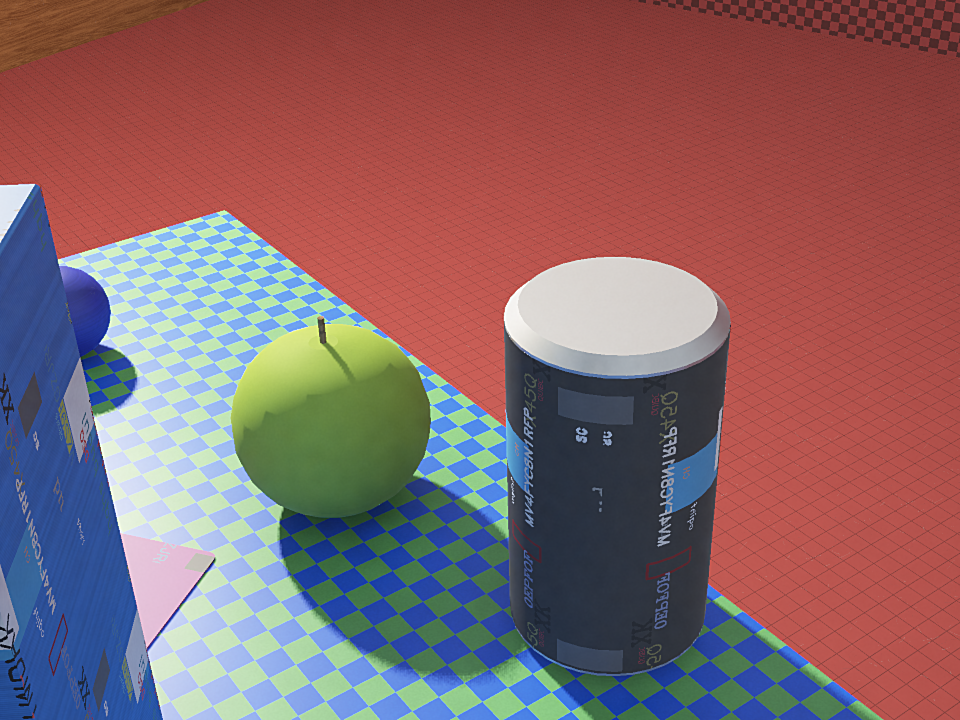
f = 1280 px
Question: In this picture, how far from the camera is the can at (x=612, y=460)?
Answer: 0.363 meters

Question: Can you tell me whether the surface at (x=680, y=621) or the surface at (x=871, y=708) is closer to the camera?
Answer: the surface at (x=680, y=621)

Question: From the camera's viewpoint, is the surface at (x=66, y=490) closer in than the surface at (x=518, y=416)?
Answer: yes

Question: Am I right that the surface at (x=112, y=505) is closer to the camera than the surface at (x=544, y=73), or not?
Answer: yes

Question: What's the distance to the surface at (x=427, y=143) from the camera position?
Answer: 2.677 meters

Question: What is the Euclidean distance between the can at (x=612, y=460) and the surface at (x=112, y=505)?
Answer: 0.139 meters

